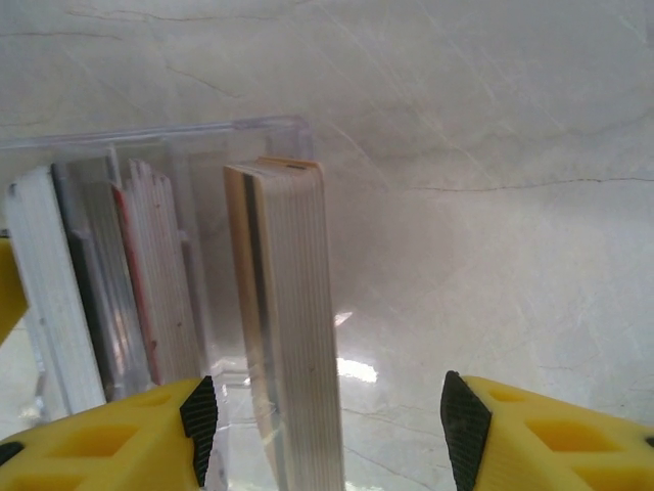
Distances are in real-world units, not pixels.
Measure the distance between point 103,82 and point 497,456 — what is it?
0.164 metres

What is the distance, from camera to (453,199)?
0.141 m

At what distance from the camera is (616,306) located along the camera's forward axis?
145 millimetres

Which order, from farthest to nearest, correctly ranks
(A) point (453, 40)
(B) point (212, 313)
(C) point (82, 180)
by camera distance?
(B) point (212, 313)
(A) point (453, 40)
(C) point (82, 180)

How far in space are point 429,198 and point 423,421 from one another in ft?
0.308

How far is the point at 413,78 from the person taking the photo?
0.132 meters

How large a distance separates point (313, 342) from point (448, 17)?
0.112m

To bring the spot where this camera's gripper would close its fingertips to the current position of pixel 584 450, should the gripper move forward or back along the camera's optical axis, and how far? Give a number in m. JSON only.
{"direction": "back", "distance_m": 0.027}

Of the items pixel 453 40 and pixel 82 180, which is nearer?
pixel 82 180

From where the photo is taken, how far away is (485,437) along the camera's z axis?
0.070 meters

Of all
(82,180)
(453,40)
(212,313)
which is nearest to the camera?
(82,180)

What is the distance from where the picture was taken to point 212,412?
9.3cm

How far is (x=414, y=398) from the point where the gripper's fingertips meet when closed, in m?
0.085

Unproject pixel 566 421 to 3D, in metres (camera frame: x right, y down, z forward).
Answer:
(0.043, 0.030, 0.069)

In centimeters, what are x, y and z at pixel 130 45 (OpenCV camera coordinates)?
(-6.8, -7.1, 14.0)

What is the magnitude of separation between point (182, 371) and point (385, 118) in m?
0.101

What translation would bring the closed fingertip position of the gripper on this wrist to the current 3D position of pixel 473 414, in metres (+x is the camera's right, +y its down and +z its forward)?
(0.027, -0.003, -0.018)

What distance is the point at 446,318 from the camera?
15.4cm

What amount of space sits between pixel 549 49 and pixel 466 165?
42mm

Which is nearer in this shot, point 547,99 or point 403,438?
point 547,99

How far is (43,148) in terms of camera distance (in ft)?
0.508

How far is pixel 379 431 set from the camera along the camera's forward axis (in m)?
0.171

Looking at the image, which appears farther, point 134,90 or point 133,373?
point 134,90

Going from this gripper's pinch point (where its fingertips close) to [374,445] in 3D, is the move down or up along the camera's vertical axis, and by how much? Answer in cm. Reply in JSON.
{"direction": "down", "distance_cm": 5.1}

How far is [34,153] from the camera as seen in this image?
0.511 ft

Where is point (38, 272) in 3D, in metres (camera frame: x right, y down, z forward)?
(-0.073, 0.007, 0.103)

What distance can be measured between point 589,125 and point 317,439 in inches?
5.03
